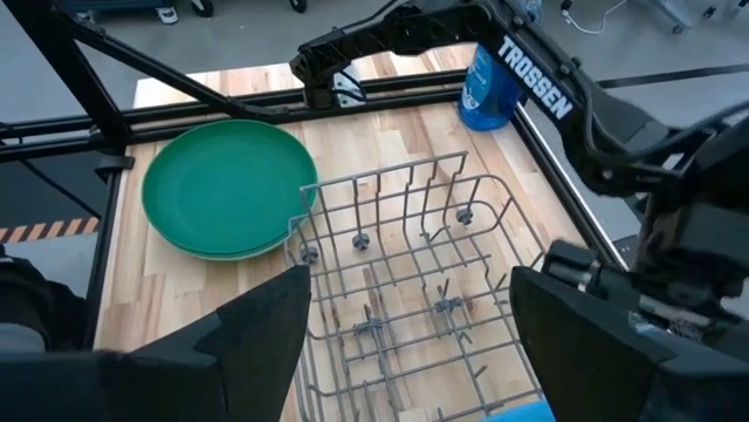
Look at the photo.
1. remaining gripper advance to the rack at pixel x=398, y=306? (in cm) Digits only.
35.4
